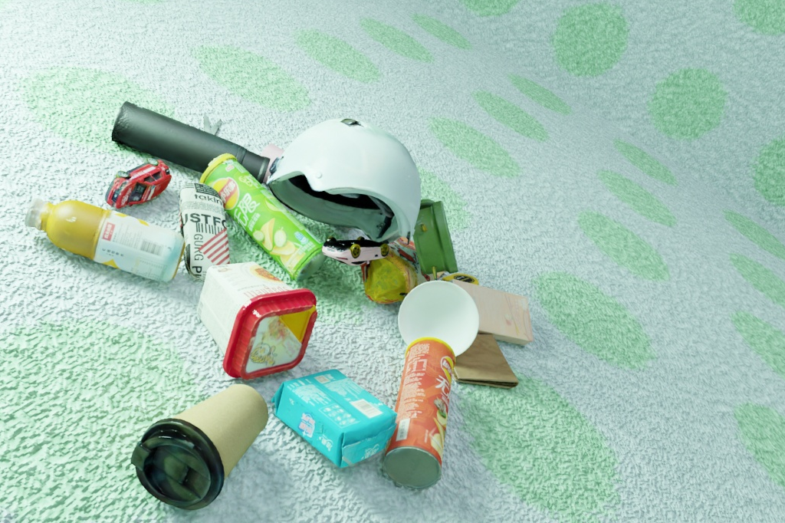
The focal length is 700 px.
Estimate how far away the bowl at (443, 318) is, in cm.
106.1
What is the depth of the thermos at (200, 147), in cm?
113.7
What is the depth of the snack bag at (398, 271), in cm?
116.8
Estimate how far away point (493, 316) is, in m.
1.157
